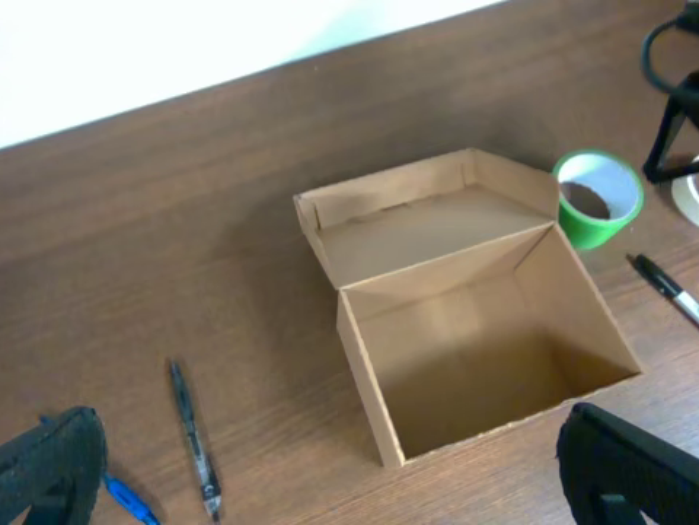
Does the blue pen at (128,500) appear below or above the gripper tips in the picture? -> Below
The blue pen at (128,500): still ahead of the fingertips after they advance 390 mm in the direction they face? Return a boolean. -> False
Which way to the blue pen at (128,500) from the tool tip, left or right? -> left
